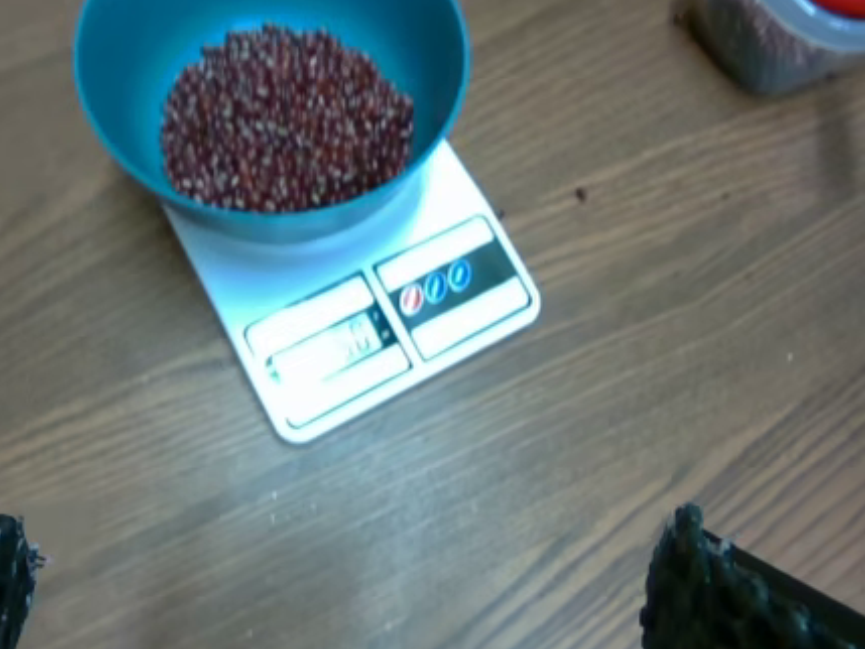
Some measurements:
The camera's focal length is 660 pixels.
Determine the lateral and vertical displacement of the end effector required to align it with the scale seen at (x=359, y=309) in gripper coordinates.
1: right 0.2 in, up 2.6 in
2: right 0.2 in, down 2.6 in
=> 2
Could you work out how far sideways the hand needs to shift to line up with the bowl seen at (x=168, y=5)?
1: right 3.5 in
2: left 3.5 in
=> 2
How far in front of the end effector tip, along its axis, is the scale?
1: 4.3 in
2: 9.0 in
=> 2
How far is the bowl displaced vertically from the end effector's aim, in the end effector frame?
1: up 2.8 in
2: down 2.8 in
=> 1
